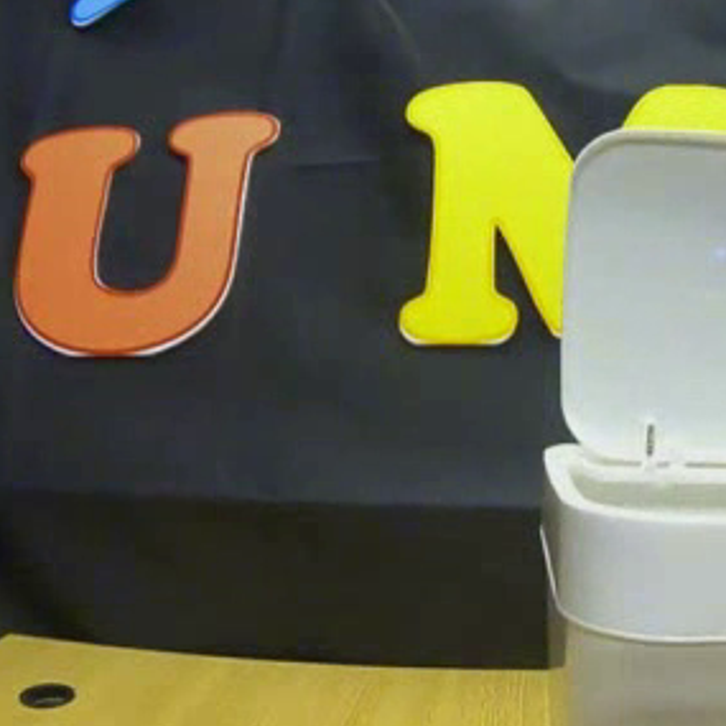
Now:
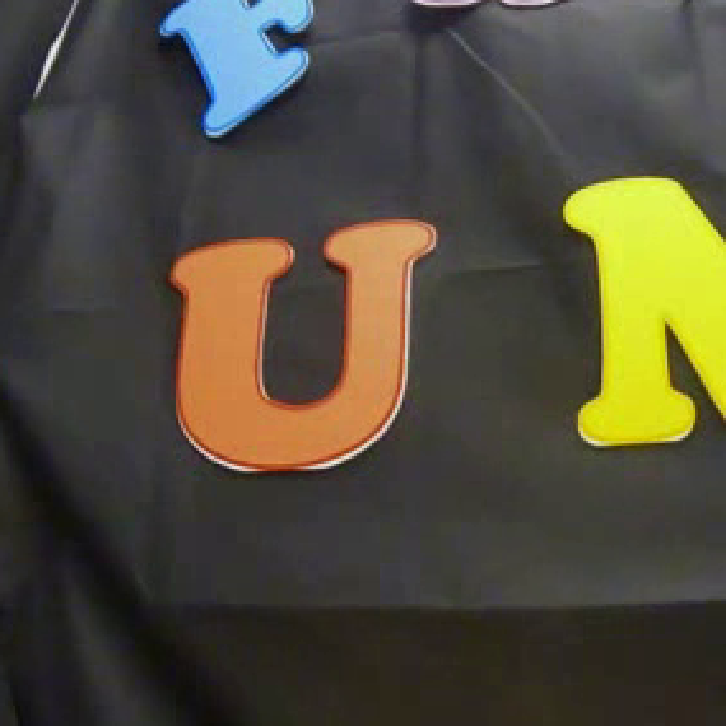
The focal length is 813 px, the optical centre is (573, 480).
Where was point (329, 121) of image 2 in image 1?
[192, 13]
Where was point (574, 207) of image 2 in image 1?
[418, 107]
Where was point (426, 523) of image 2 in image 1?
[240, 417]
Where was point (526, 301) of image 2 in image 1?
[361, 197]
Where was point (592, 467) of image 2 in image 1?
[409, 365]
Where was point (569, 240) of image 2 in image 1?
[409, 139]
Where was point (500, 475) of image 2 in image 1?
[319, 368]
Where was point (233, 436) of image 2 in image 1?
[65, 321]
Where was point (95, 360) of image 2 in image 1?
out of view
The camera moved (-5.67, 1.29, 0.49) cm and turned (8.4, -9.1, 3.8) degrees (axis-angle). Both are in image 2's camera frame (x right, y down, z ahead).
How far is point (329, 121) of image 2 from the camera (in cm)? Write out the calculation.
In image 1: (192, 13)
Lens distortion: too large to triangulate
Estimated depth ≈ 78.5 cm
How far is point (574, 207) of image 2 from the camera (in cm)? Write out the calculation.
In image 1: (418, 107)
Lens distortion: too large to triangulate
Estimated depth ≈ 76.0 cm
